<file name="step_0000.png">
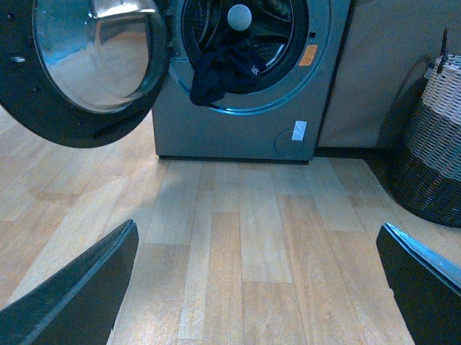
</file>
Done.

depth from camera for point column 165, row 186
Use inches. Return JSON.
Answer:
{"answer_in": 41.4}
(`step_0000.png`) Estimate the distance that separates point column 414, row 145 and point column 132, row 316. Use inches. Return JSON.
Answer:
{"answer_in": 37.6}
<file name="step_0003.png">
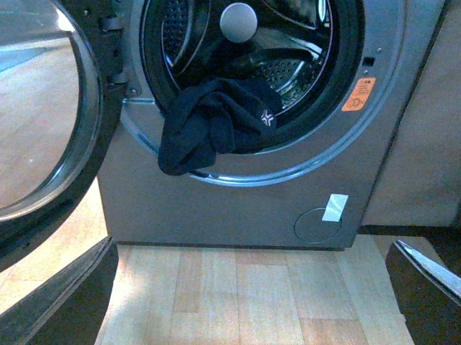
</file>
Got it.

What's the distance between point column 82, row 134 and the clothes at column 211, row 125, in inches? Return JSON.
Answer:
{"answer_in": 9.0}
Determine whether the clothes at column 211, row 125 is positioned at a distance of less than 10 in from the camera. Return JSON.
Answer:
{"answer": false}
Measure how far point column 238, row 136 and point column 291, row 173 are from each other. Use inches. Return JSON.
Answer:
{"answer_in": 6.2}
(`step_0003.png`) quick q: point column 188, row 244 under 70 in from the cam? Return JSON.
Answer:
{"answer": true}
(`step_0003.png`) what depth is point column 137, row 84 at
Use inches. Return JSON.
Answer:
{"answer_in": 24.3}
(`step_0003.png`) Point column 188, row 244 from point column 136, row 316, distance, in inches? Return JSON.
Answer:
{"answer_in": 9.3}
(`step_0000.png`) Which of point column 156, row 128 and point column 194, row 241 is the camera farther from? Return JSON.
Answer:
{"answer": "point column 156, row 128"}
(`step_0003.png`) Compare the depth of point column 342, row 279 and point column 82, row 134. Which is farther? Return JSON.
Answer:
{"answer": "point column 342, row 279"}
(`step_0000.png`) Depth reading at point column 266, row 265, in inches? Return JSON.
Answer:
{"answer_in": 30.8}
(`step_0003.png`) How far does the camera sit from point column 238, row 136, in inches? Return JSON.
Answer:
{"answer_in": 25.3}
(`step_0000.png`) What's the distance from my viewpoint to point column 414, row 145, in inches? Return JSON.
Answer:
{"answer_in": 37.4}
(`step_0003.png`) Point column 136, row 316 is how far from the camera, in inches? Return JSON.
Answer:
{"answer_in": 27.3}
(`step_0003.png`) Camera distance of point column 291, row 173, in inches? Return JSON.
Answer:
{"answer_in": 28.4}
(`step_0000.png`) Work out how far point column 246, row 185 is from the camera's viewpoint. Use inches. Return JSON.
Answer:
{"answer_in": 42.4}
